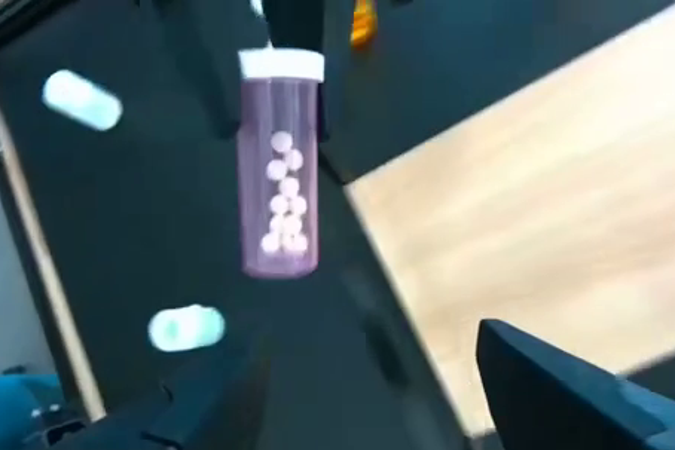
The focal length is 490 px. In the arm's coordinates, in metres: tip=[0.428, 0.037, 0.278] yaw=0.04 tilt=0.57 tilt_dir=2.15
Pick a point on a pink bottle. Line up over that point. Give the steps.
Pink bottle: pixel (280, 164)
Where the gripper would land: (468, 335)
Error right in the image ≈ -0.032 m
Error up in the image ≈ 0.049 m
Image right, in the arm's axes = (cos(yaw), sin(yaw)) = (cos(0.04), sin(0.04)) = (0.999, 0.040)
Image up, in the arm's axes = (-sin(yaw), cos(yaw)) = (-0.040, 0.999)
Move = error right × image right + error up × image up = -0.032 × (0.999, 0.040) + 0.049 × (-0.040, 0.999) = (-0.034, 0.048) m
New position = tip + move = (0.428, 0.037) + (-0.034, 0.048) = (0.394, 0.085) m
Distance to move = √((-0.034)² + 0.048²) = 0.059 m
Lined up before the move (within 0.02 m)? 0.059 ≥ 0.02, so no
